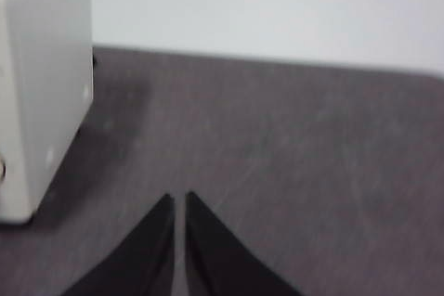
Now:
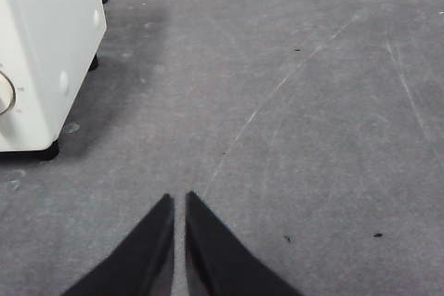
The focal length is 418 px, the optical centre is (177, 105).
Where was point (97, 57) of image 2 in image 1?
[81, 126]
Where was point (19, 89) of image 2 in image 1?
[9, 167]
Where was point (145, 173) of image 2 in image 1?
hidden
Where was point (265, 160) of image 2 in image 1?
hidden
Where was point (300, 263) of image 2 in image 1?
out of view
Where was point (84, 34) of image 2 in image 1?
[73, 110]
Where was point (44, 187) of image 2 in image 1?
[15, 258]
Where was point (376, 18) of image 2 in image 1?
[337, 118]
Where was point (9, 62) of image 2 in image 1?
[6, 144]
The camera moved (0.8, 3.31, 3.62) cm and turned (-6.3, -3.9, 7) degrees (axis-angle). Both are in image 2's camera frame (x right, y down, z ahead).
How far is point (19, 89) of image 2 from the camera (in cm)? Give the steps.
Same point in image 1: (9, 167)
Lens distortion: small
Corrected for the turn = (9, 167) rotated by (6.3, 3.9, -7) degrees = (49, 137)
Parallax in y = 137 - 89 = 48 px
Pixels from centre = 137 - 105 = 32 px
Depth = (focal length · move down - pixels from centre · move ahead) / parallax = (418 · 3.31 - 32 · 3.62) / 48 = (1383.58 - 115.84) / 48 = 1267.74 / 48 = 26.4 cm
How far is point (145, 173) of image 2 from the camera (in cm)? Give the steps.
Same point in image 1: hidden, so can't triangulate
Depth ≈ 30.4 cm
